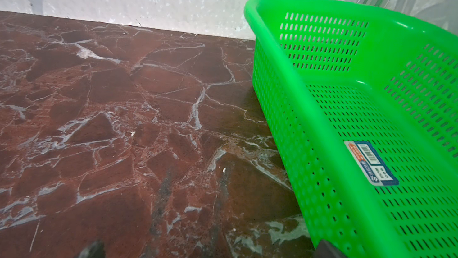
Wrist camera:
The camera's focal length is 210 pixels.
How far do the fingertips need to slide left or right to match up with the green basket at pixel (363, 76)?
[a] right by 25.0 centimeters
[b] left by 25.0 centimeters
Answer:
[a]
what's the side-to-side gap from the fingers to the small sticker at pixel (375, 169)
[a] right by 18.3 centimeters
[b] left by 18.3 centimeters
Answer:
[a]
Along the approach axis only, how far from the fingertips to the small sticker at pixel (375, 169)?
[a] 40.5 centimeters
[b] 74.5 centimeters
[c] 11.9 centimeters
[d] 22.0 centimeters
Answer:
[c]
How far does the hand have to reach forward to get level with the green basket?
[a] 12.1 centimeters
[b] 18.0 centimeters
[c] 8.1 centimeters
[d] 26.7 centimeters
Answer:
[d]
